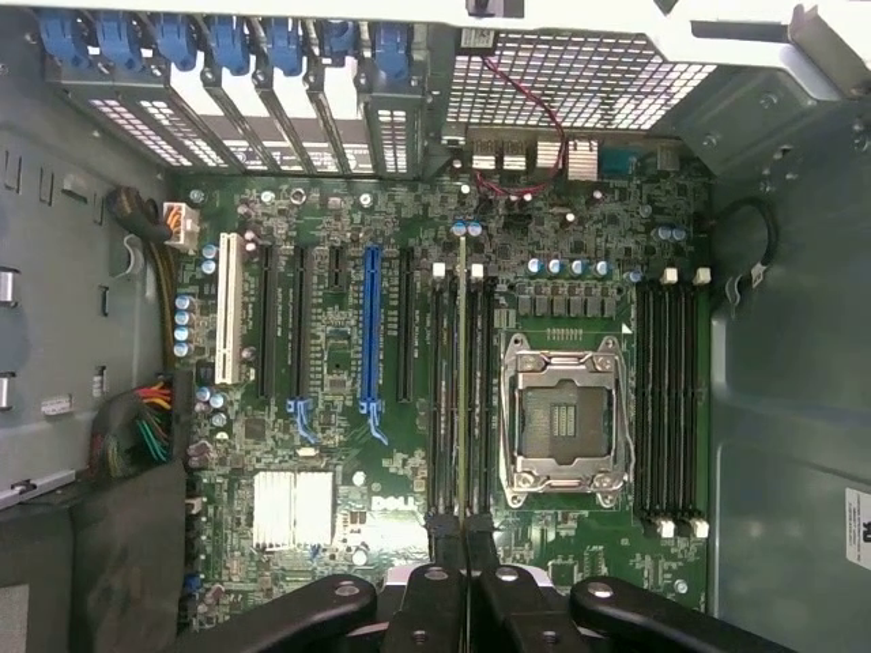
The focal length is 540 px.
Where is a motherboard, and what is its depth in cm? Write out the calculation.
Pixel: (413, 353)
Edge pixels: (196, 402), (706, 392)
Apparent size = √((706 - 196)² + (402 - 392)²) = 510 px
Real size ≈ 30.4 cm
Distance = focal length · real size / apparent size = 540 · 30.4 / 510 = 32.2 cm
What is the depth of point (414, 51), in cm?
21.0
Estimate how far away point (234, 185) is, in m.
0.319
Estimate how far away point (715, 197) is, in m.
0.325
